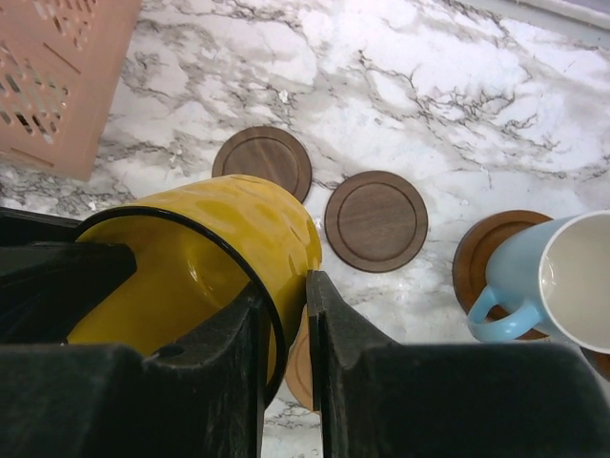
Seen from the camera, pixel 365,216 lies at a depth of 32.9cm.
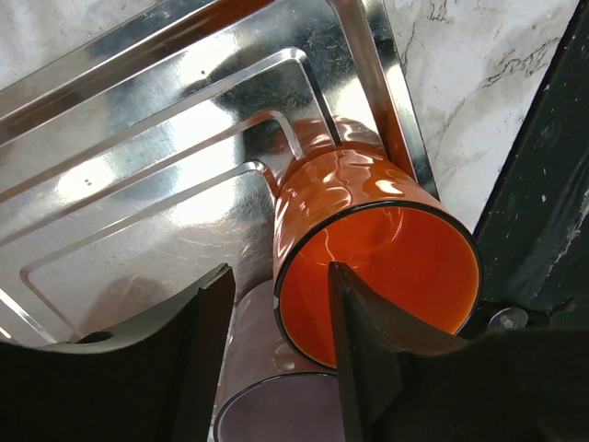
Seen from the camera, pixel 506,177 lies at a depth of 22.2cm.
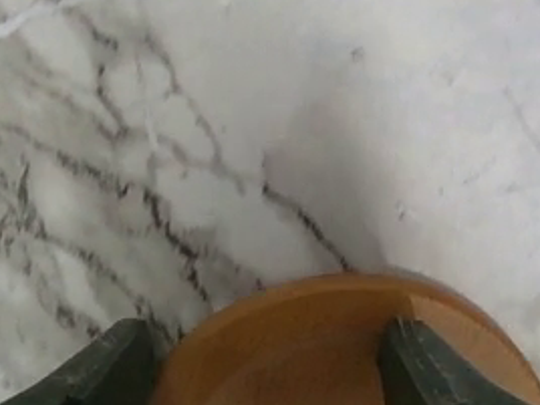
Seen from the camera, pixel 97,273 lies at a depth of 15.2cm.
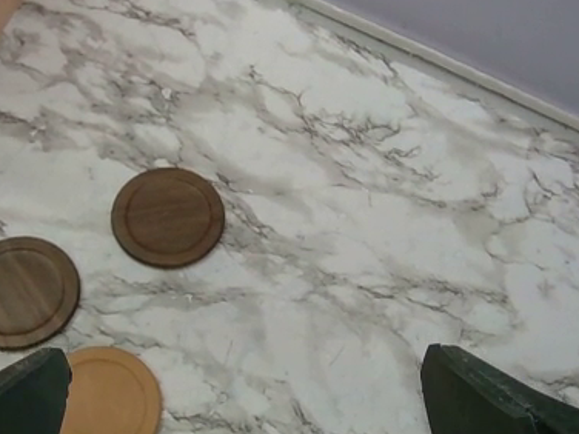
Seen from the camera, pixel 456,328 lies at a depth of 48.2cm.
